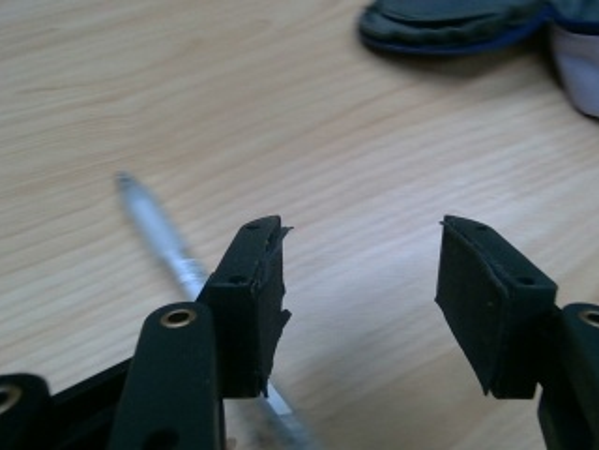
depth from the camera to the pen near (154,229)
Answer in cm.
16.3

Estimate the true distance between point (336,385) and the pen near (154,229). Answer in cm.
9.2

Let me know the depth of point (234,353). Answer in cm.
7.6

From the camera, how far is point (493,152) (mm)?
172

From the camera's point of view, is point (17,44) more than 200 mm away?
Yep.

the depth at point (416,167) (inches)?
6.7

